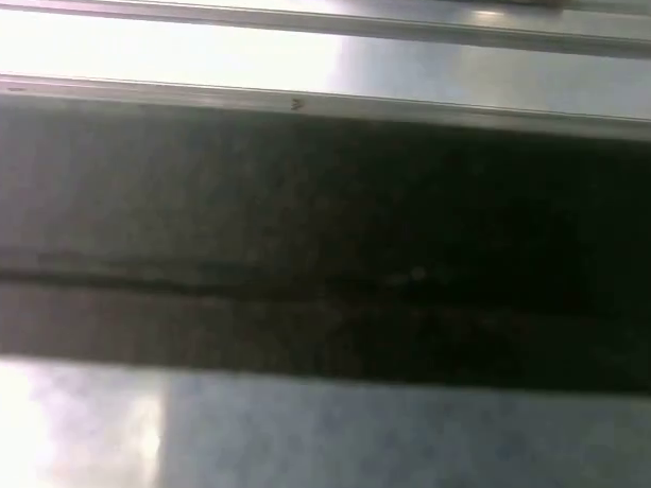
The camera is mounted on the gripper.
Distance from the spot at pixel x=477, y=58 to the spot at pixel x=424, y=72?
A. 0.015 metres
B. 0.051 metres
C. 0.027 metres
C
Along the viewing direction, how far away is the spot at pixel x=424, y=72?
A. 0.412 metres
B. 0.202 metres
B
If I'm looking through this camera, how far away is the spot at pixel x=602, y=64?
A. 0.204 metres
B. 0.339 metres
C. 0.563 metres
A
